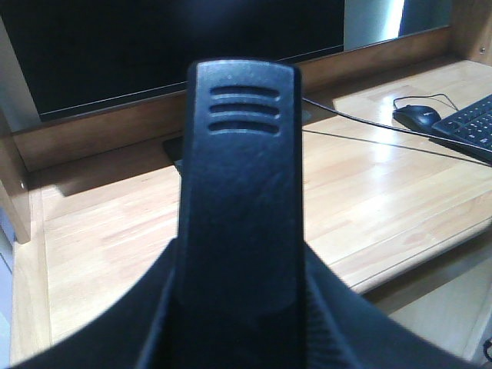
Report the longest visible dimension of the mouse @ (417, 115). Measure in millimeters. Around 89 mm.
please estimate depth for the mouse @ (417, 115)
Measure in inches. Around 29.7 in.
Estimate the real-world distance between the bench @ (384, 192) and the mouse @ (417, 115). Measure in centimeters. Around 24.5 cm.
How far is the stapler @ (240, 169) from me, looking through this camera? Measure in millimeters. Around 98 mm.
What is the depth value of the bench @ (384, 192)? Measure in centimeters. Around 59.7 cm.
